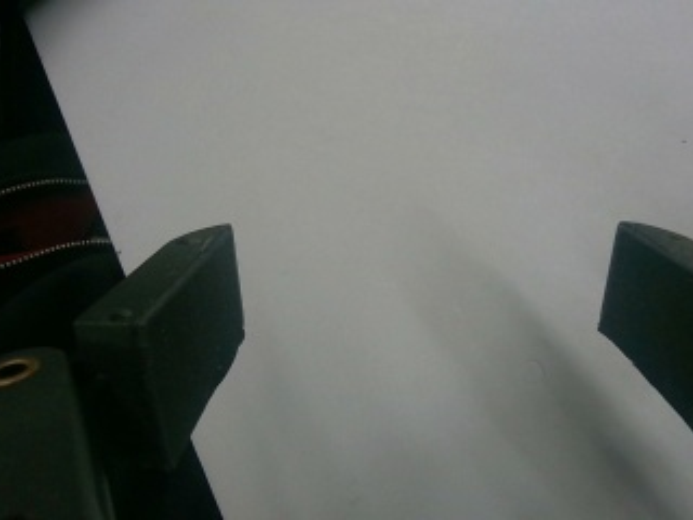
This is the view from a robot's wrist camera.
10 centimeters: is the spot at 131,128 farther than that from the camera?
Yes.
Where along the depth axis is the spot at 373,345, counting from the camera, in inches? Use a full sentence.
The distance between the lens and the spot at 373,345 is 6.0 inches.
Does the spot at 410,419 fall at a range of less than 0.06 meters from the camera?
No.
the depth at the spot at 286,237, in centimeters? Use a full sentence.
From the lens, the spot at 286,237 is about 18.5 centimeters away.
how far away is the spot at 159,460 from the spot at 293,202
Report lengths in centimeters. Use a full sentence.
Measured point to point, the spot at 293,202 and the spot at 159,460 are 13.0 centimeters apart.
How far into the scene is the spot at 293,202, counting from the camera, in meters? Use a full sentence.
Seen from the camera, the spot at 293,202 lies at a depth of 0.191 meters.
